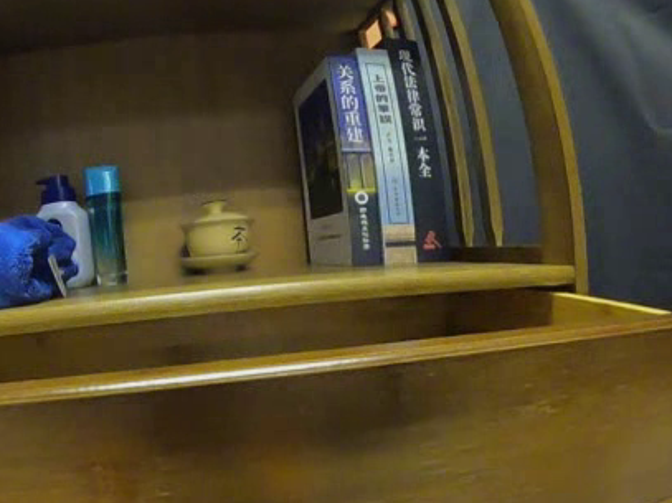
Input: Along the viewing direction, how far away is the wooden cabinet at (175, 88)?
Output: roughly 0.714 meters
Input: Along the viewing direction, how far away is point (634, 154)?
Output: roughly 1.248 meters
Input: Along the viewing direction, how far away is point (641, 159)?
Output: roughly 1.254 meters
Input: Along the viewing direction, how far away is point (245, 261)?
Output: roughly 0.641 meters
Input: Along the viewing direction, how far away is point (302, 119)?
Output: roughly 0.690 meters
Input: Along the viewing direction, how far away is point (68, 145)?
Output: roughly 0.668 meters
